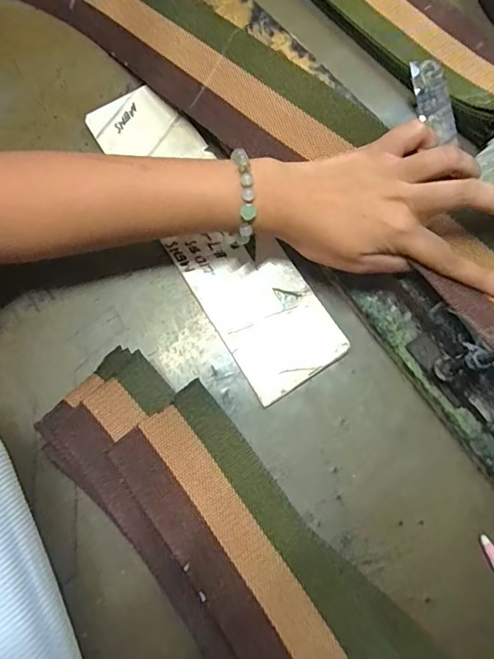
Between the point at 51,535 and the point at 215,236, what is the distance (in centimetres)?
23.4

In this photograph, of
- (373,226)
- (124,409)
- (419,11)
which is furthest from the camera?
(419,11)

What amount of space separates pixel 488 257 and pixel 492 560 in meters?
0.188

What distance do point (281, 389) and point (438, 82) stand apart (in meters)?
0.253

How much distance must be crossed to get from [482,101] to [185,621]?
0.413 metres

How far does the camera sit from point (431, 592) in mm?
361

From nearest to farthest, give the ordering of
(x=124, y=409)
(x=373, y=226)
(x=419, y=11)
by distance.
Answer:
(x=373, y=226) < (x=124, y=409) < (x=419, y=11)

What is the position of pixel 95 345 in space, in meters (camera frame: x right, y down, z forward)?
(-0.113, 0.008, 0.379)

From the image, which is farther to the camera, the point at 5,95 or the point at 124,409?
the point at 5,95

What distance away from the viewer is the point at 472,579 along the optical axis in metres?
0.362

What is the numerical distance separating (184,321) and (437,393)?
0.596ft

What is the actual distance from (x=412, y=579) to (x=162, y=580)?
6.18 inches

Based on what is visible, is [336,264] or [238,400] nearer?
[336,264]

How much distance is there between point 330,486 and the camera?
36.8cm

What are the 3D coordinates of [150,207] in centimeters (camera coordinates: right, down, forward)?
(-6.0, -7.7, 30.1)

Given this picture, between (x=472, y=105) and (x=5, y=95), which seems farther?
(x=5, y=95)

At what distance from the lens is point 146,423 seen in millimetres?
348

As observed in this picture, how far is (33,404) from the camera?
1.223 ft

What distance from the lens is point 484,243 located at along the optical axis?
319mm

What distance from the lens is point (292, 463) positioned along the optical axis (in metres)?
0.369

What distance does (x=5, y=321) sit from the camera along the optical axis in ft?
1.239

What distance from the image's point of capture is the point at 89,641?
1.179 ft

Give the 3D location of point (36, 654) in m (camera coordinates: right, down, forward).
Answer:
(-0.093, 0.137, 0.250)
